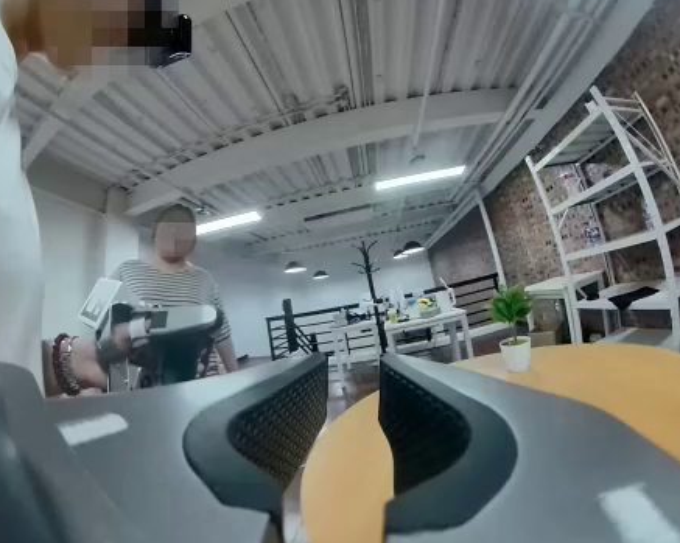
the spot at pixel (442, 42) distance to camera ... 4.6 feet
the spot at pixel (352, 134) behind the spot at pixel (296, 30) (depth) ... 3.1 feet
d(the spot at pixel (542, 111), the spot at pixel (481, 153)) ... 3.2 feet
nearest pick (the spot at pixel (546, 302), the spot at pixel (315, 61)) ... the spot at pixel (315, 61)
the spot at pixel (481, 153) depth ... 8.7 feet
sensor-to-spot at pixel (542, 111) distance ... 5.8 feet
